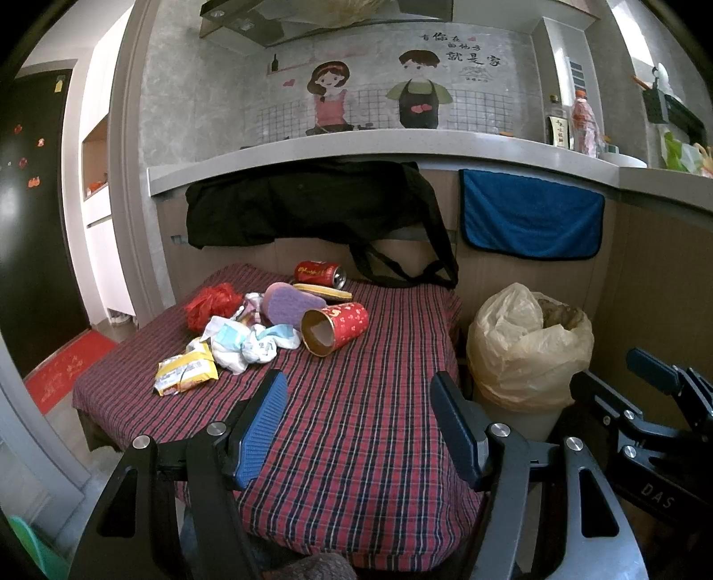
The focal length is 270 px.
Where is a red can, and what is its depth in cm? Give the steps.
Pixel: (319, 272)
Endpoints: (294, 269), (346, 277)
Span in pixels = √((346 − 294)² + (277 − 269)²) = 53 px
Physical span ≈ 11.6 cm
Depth = focal length × physical span ÷ span in pixels = 270 × 11.6 ÷ 53 = 59.1 cm
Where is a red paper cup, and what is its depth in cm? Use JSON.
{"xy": [335, 328], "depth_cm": 35.1}
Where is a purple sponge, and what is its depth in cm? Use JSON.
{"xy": [290, 306], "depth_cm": 41.7}
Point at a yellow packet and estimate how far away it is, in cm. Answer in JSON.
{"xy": [185, 373], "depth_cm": 29.6}
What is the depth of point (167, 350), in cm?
39.2
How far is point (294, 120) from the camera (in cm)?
104.4
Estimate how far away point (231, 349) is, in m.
0.338
